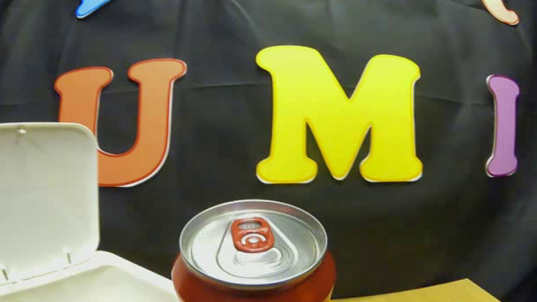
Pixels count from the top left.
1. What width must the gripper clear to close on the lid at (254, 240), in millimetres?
Approx. 53 millimetres
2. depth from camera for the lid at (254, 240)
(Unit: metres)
Approx. 0.10 metres
